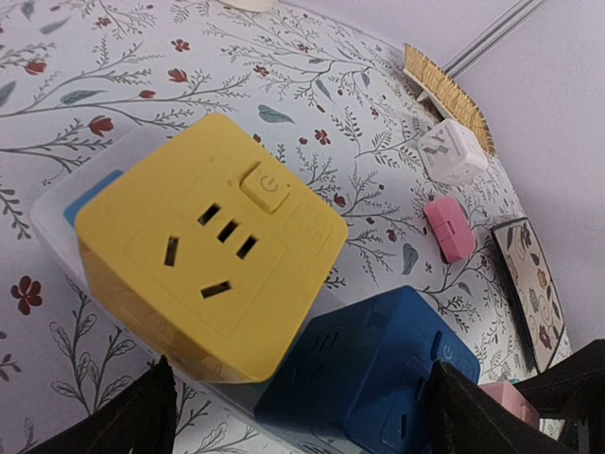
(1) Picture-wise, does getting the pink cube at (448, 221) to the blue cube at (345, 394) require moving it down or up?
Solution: down
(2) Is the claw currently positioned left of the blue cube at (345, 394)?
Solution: yep
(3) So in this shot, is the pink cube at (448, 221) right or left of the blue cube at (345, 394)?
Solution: right
